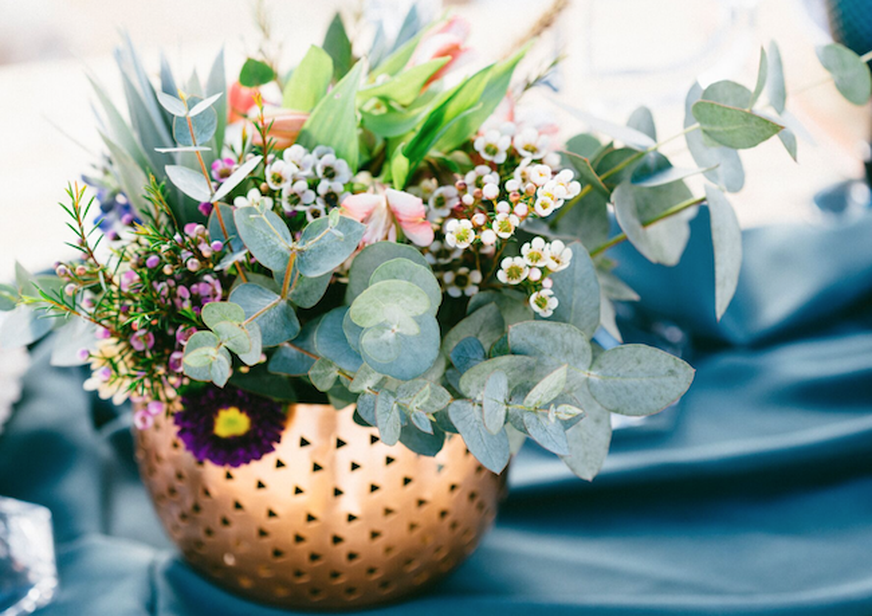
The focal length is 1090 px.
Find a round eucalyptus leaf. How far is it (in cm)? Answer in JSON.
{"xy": [637, 380], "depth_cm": 48.1}
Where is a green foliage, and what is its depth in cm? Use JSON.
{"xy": [725, 247], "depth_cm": 51.7}
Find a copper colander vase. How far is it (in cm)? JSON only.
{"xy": [322, 511], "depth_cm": 56.9}
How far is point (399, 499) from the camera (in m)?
0.576
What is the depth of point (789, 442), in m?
0.765
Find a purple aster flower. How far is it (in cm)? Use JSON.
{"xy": [230, 426], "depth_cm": 54.9}
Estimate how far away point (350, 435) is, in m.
0.556
